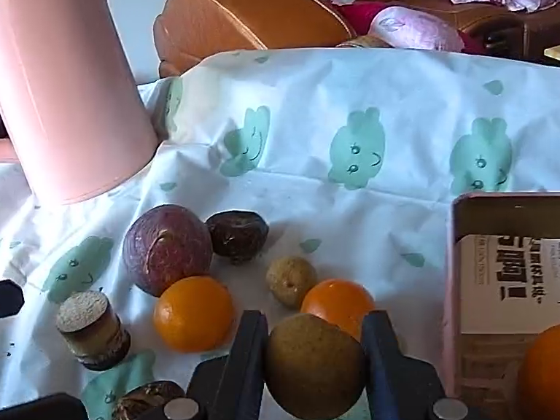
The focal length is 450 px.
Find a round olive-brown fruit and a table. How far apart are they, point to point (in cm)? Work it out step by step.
Round olive-brown fruit: at (316, 367), depth ≈ 10.2 cm
Table: at (378, 159), depth ≈ 31.7 cm
Gap in the image plane ≈ 8.7 cm
Depth gap = 31.7 - 10.2 = 21.5 cm
Total distance = √(gap in the image plane² + depth gap²) = √(8.7² + 21.5²) = 23.2 cm
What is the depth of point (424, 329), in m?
0.202
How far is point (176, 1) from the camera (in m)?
1.448
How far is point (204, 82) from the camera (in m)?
0.396
